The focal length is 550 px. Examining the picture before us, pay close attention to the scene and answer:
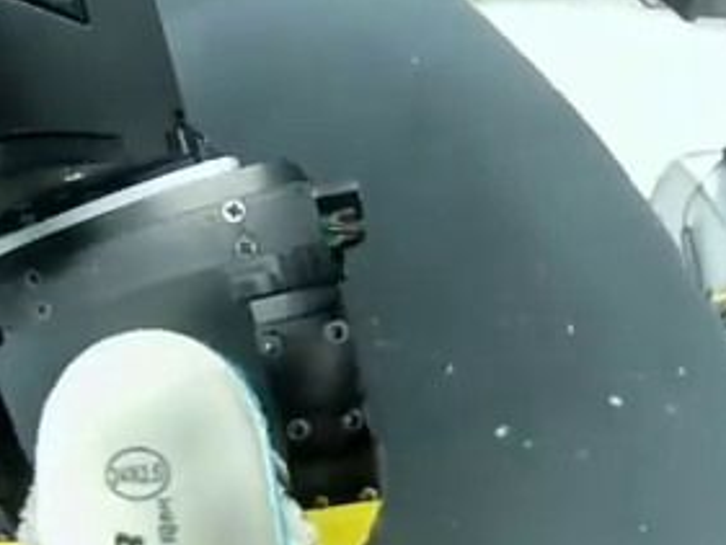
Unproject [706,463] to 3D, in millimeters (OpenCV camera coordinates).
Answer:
(127, 58, 160)

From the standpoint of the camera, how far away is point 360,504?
0.380 ft

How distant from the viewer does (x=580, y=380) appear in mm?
176

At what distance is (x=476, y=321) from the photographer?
18.7 centimetres

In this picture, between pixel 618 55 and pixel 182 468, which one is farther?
pixel 618 55

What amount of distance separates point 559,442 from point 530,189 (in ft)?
0.338

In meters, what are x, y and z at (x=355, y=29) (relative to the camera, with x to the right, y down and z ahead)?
(0.001, -0.134, 0.279)

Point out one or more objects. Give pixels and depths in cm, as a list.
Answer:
- insole (151, 517): 10.2 cm

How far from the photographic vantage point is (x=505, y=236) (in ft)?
0.674

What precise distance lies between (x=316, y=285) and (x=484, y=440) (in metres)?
0.089

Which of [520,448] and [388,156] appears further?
[388,156]

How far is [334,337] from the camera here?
0.114 meters

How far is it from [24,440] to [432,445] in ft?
0.480

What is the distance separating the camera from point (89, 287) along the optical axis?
98mm

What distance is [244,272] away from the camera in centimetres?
10.3

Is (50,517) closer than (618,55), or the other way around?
(50,517)

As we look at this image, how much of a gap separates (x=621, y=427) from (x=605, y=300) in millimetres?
48

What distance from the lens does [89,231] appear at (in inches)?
3.76
